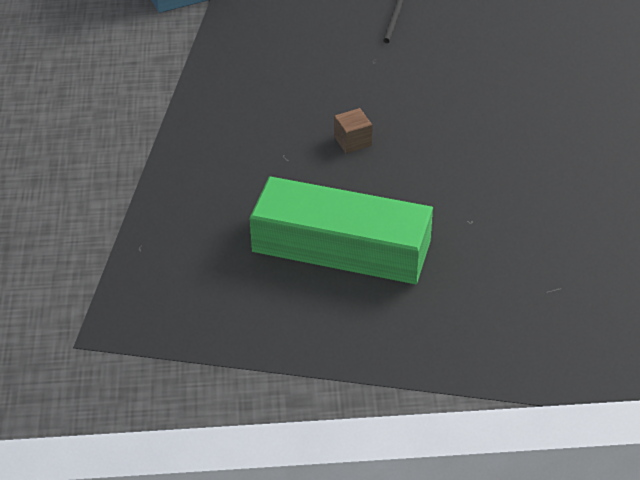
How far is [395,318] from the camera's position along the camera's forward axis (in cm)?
79.7

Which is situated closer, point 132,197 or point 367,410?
point 367,410

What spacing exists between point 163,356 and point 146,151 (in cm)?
19.5

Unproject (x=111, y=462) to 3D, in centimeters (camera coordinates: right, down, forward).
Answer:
(-7.9, 8.4, 47.7)

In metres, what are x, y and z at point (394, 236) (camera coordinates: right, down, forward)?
(0.047, -0.002, 0.801)

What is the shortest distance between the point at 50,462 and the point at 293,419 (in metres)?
0.281

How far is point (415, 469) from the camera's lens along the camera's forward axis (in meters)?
0.483

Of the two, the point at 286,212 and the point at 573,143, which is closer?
the point at 286,212

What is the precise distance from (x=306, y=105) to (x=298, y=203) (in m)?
0.147

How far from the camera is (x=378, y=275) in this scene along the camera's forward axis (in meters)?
0.820

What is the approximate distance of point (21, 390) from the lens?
761 mm

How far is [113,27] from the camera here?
1023mm

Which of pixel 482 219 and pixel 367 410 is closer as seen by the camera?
pixel 367 410

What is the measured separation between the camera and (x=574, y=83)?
963mm

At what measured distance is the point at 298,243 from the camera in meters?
0.820

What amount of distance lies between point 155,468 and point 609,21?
67.2 cm

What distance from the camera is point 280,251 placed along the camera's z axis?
0.830 metres
